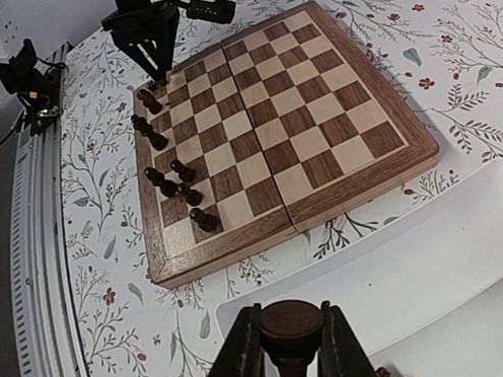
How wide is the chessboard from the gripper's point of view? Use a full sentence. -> The width of the chessboard is 28.2 centimeters.
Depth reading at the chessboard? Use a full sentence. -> The depth of the chessboard is 33.4 centimeters.
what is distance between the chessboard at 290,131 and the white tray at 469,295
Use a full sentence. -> The vector from the chessboard at 290,131 to the white tray at 469,295 has a length of 21.8 centimeters.
